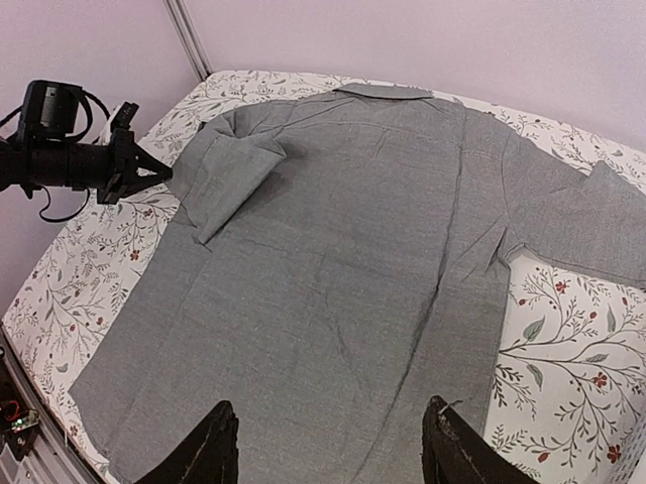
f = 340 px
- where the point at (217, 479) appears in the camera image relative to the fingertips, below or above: Below.
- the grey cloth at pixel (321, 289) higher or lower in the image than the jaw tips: Higher.
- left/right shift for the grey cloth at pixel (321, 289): 0.4 cm to the left.
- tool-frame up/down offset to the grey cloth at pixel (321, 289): 10.8 cm down.
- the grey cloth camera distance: 35.0 cm.
